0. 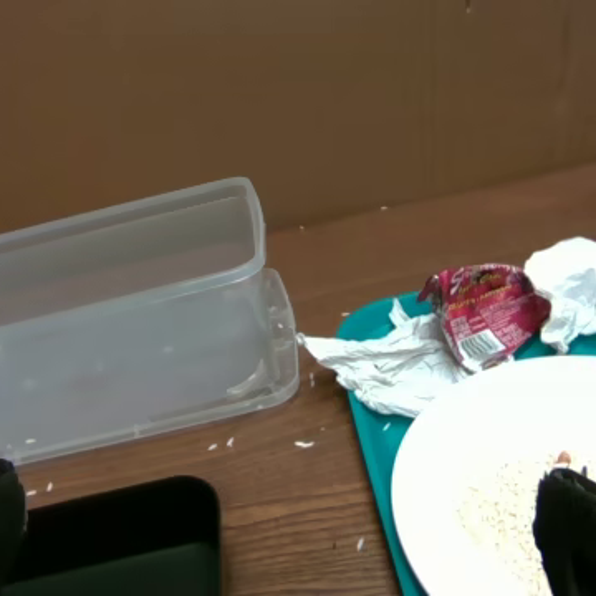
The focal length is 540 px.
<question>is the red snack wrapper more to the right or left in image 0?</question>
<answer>right</answer>
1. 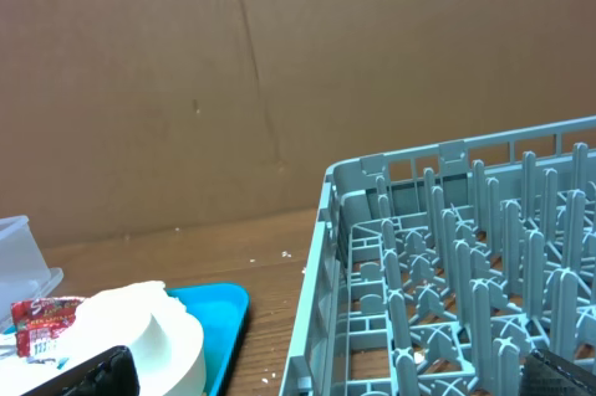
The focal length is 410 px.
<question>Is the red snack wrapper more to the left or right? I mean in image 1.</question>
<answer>left</answer>
